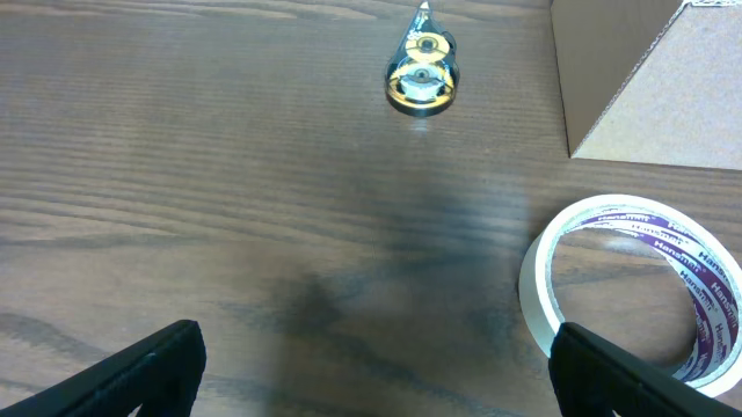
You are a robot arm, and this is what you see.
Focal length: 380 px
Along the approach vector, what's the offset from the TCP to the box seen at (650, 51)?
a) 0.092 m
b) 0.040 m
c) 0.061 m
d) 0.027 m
a
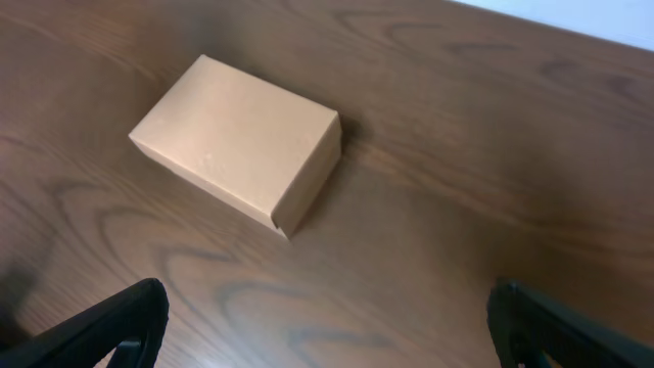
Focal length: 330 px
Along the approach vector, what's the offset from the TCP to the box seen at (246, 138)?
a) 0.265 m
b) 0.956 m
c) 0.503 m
a
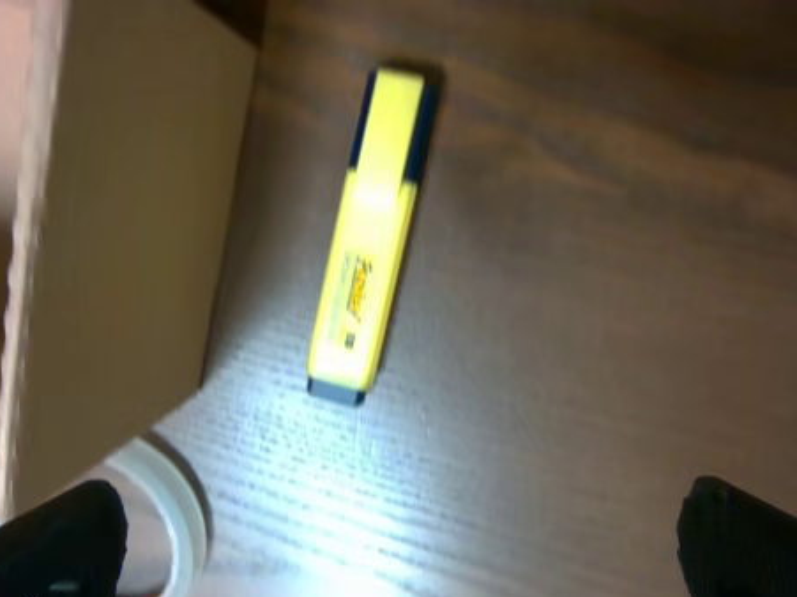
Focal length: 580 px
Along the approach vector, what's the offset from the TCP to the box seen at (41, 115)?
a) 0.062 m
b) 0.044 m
b
